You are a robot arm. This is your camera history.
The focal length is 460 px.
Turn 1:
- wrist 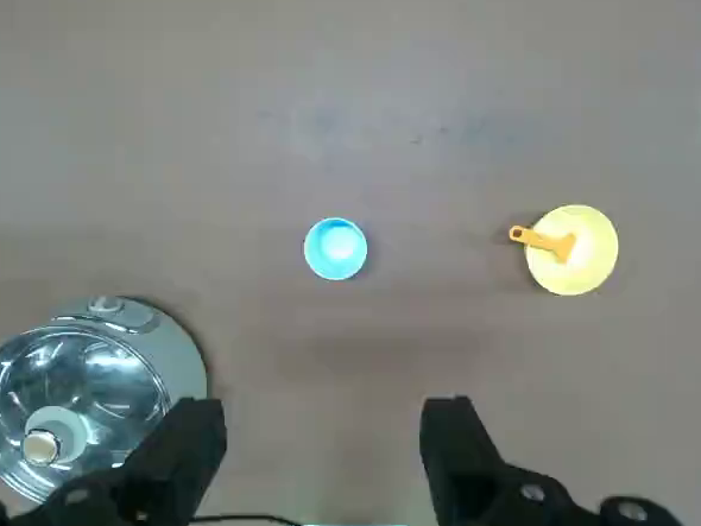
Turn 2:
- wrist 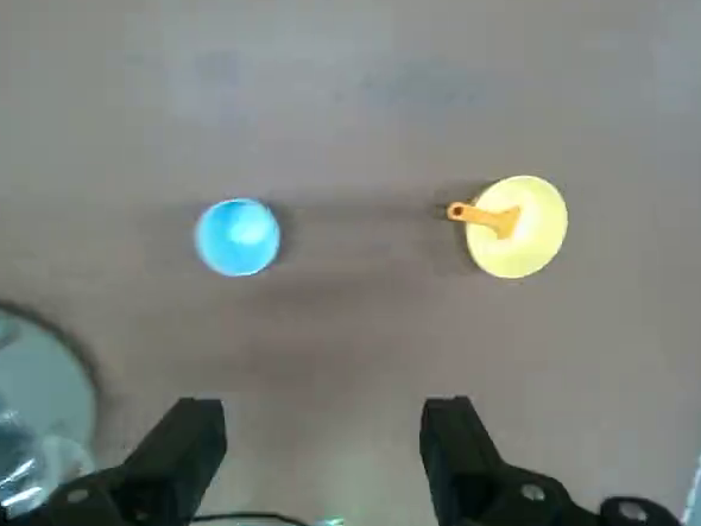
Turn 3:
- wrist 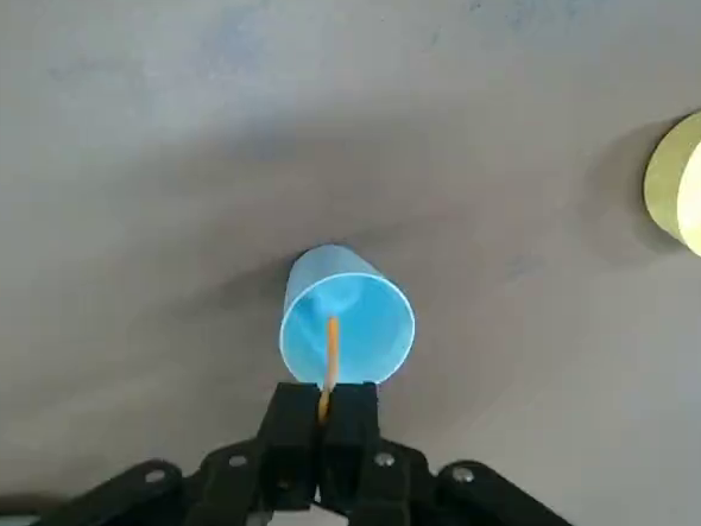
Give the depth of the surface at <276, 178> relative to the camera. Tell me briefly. Maybe 301 mm.
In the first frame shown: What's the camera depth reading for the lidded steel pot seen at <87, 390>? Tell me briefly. The camera is 622 mm from the lidded steel pot seen at <87, 390>.
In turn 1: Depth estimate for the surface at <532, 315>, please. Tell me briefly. The camera is 651 mm from the surface at <532, 315>.
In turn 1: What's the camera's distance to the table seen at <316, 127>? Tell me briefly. Somewhere near 620 mm.
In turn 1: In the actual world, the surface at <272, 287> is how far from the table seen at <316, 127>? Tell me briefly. My estimate is 231 mm.
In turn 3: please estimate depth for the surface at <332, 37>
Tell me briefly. Somewhere near 279 mm.
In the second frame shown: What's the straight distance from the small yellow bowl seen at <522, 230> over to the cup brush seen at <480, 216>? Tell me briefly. ~89 mm
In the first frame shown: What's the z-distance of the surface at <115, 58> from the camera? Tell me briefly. Looks like 614 mm.
